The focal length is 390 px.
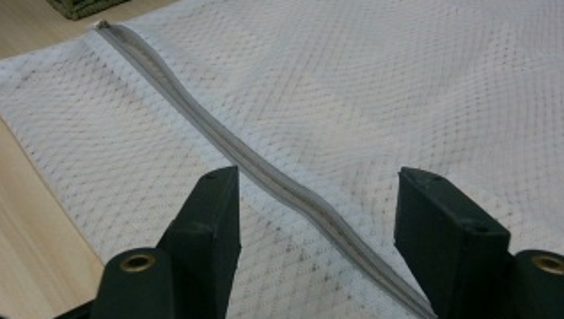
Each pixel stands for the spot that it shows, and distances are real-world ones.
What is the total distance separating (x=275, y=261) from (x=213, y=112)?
0.326ft

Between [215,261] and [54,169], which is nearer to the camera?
[215,261]

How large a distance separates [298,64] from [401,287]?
0.16m

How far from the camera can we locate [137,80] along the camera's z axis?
0.752ft

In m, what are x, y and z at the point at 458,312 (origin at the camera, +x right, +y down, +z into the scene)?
(0.034, 0.030, 0.074)

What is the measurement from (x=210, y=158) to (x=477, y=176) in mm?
144

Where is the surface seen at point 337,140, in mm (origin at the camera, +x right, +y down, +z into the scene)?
(31, -10, 218)

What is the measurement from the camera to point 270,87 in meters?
0.24

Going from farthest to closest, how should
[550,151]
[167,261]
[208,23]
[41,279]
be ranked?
[208,23], [550,151], [41,279], [167,261]

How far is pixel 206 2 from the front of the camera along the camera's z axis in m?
0.30

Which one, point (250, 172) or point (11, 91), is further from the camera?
point (11, 91)

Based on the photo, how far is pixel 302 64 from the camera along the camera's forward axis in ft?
0.85

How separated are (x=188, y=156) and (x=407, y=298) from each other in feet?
0.41

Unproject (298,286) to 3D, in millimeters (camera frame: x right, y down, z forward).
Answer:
(7, 54, 162)

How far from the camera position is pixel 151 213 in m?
0.18

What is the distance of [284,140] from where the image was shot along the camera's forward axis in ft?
0.70

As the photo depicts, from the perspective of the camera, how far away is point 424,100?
0.24m

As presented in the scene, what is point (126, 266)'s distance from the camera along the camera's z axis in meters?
0.07

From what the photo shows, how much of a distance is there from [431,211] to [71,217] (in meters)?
0.16

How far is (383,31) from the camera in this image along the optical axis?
29.1cm

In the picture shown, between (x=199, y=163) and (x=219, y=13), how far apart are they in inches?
5.64

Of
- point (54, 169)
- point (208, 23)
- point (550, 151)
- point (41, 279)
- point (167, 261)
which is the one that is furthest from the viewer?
point (208, 23)
